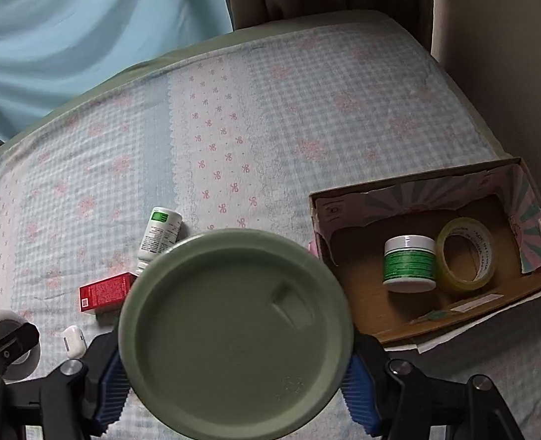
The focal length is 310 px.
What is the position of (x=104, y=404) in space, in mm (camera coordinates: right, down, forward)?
(-42, 49, 61)

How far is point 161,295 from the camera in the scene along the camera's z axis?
83 millimetres

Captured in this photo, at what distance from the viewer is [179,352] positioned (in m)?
0.082

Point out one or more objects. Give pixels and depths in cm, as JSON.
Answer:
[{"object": "open cardboard box", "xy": [337, 214], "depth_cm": 38.0}, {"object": "green-labelled jar", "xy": [407, 263], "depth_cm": 32.3}, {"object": "round sage-green lidded tub", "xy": [233, 336], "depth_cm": 8.4}]

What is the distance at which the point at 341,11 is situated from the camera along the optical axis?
663mm

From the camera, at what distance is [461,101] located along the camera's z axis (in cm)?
46.7

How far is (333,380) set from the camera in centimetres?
8.2

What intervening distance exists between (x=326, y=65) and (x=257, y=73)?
0.470ft

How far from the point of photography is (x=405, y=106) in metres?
0.489

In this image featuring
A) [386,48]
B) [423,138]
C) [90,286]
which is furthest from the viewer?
[386,48]

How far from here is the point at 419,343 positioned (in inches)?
10.46

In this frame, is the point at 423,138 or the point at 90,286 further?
the point at 423,138

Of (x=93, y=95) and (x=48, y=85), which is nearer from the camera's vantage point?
(x=93, y=95)

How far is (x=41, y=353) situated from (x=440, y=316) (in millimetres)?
638

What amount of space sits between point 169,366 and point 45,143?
0.821 m

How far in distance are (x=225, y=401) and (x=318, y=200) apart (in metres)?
0.283

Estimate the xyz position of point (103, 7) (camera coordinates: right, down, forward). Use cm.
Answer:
(-47.8, -65.4, 65.5)

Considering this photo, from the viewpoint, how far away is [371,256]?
15.49 inches
